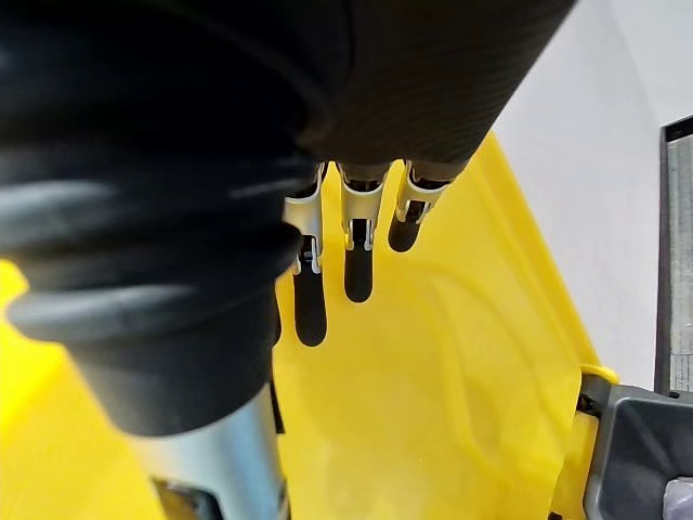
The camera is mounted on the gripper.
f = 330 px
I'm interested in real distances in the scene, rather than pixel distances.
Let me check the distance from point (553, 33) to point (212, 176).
About 63 millimeters apart.

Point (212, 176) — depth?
Roughly 45 millimeters.

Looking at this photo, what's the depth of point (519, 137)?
Around 302 millimeters.

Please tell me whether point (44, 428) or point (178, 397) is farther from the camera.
I'd go with point (44, 428).

